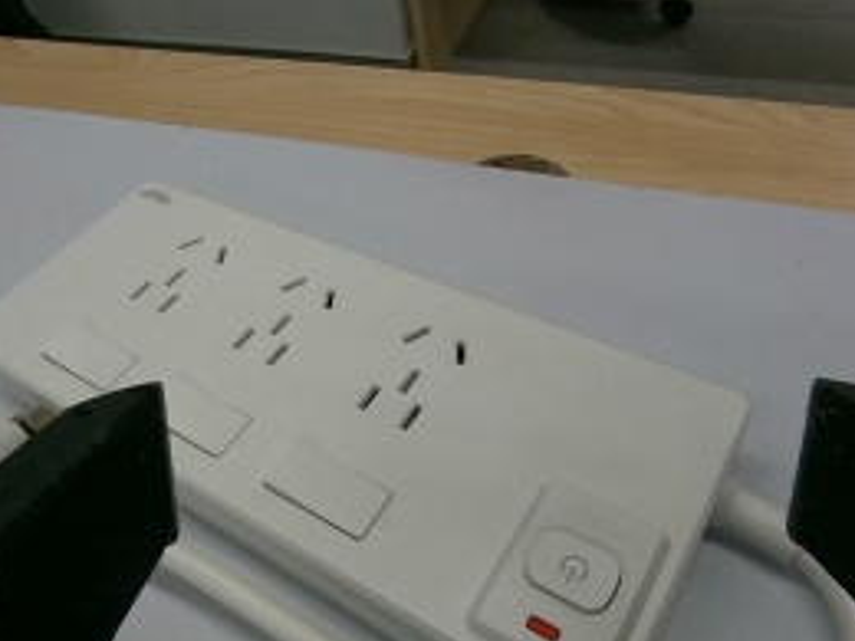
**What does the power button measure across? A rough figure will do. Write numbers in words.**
two centimetres

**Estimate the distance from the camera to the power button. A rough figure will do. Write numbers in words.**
fourteen centimetres

